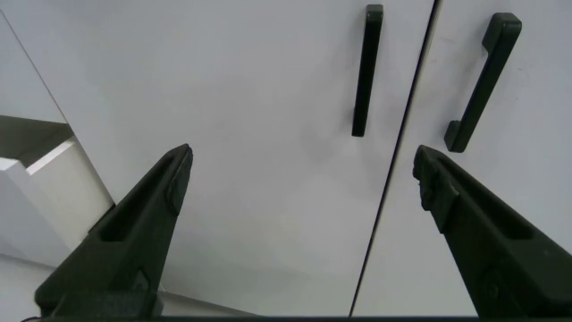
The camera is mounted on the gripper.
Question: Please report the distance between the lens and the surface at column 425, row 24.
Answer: 21.7 cm.

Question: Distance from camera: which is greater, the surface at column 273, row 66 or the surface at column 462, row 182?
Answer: The surface at column 273, row 66.

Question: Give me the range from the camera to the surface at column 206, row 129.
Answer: 31.2 cm.

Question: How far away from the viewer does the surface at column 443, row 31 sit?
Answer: 21.8 cm.

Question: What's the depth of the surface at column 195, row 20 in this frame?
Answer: 24.6 cm.

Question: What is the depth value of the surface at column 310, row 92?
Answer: 26.6 cm.

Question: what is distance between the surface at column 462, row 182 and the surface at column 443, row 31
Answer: 16.6 cm.

